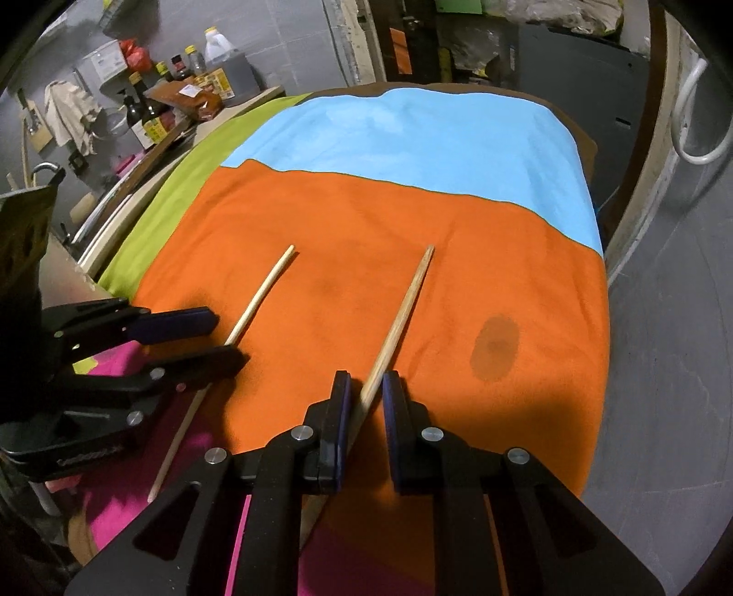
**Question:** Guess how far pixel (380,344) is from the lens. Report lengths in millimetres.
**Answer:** about 129 mm

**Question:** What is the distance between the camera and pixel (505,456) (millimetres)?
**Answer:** about 64 mm

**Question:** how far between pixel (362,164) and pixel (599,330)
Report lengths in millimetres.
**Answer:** about 194 mm

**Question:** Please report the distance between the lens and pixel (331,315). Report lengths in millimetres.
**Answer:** about 142 mm

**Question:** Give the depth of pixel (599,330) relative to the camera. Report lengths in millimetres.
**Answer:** about 104 mm

